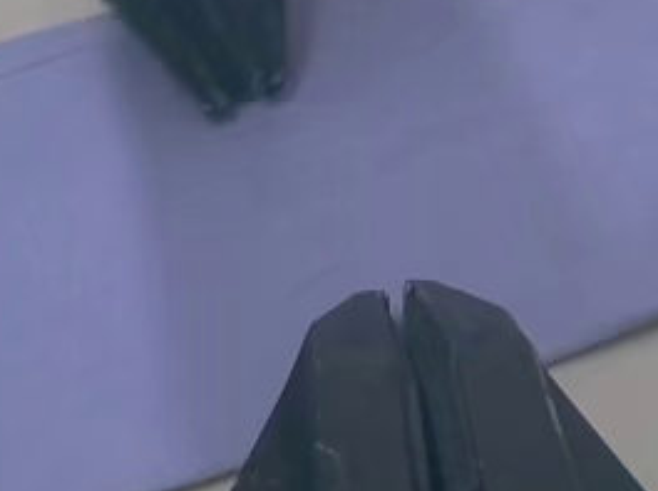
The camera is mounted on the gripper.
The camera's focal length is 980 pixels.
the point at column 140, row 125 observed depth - 12.8 cm.
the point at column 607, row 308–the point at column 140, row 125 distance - 6.4 cm.
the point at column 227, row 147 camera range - 12.1 cm.
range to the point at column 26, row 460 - 10.3 cm.
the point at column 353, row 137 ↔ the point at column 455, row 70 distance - 1.5 cm.
